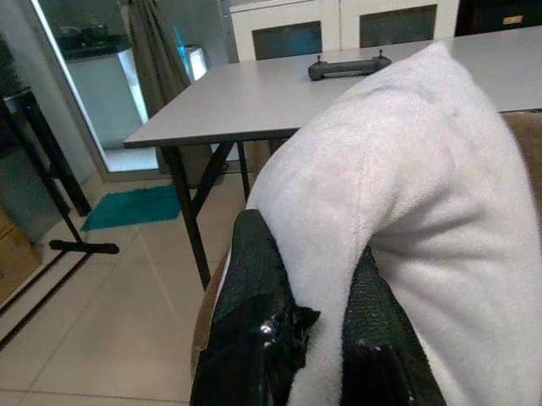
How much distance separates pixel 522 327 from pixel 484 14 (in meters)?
1.19

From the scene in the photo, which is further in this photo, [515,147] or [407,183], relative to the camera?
[515,147]

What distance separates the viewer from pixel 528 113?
50.7 cm

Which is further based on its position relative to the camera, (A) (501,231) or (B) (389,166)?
(A) (501,231)

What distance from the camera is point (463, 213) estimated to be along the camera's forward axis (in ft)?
0.30

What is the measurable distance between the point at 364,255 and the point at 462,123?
71 millimetres

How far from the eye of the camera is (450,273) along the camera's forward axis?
92 mm

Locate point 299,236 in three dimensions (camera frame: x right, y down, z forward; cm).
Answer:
(0.5, 0.7, 6.3)

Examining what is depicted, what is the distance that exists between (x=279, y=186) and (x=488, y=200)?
6.3 cm

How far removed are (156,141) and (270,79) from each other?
36.9 centimetres

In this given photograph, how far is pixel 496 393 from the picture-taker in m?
0.09

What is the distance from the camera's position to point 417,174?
79 millimetres

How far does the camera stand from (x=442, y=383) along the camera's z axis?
8.6 centimetres

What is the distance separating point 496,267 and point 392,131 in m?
0.05

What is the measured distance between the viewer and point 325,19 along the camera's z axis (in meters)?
1.03

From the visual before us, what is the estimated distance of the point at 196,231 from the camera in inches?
34.12

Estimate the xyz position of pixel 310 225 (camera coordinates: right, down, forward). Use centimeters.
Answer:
(0.7, 0.5, 6.3)

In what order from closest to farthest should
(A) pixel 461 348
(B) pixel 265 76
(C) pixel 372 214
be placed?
(C) pixel 372 214
(A) pixel 461 348
(B) pixel 265 76

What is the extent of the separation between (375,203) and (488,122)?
82 mm

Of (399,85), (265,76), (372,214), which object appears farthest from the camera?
(265,76)

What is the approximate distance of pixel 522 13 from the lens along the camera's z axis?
0.97 metres

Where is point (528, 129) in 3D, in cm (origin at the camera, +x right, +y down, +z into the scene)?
(35.9, -9.7, 47.8)
